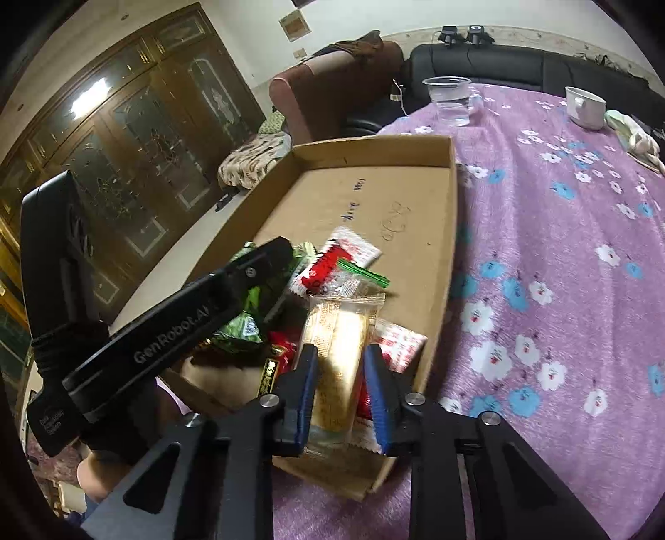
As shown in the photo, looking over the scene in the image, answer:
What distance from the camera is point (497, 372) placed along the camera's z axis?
11.4 cm

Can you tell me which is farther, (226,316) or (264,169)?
(264,169)

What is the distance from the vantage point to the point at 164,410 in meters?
0.096

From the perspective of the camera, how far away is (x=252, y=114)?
2534 millimetres

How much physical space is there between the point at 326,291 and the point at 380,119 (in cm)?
125.8

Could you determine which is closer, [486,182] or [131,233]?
[486,182]

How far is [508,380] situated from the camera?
0.112 m

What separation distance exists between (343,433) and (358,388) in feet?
0.078

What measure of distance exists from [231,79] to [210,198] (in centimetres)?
154.5

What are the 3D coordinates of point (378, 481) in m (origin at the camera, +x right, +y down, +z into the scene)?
(0.016, 0.081, 0.083)

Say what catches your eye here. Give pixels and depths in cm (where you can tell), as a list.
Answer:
- fuzzy purple flowered tablecloth (540, 249): 14.9 cm
- glossy clear-wrapped golden bar (338, 353)

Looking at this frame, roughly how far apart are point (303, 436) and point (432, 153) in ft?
0.904

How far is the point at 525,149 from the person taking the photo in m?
0.220

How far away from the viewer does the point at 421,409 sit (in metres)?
0.073

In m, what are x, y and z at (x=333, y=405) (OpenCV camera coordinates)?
(-0.003, 0.057, 0.114)

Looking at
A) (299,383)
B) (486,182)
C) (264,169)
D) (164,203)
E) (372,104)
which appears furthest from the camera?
(164,203)

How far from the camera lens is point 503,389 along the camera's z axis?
0.110 m

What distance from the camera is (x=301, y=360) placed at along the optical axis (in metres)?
0.104
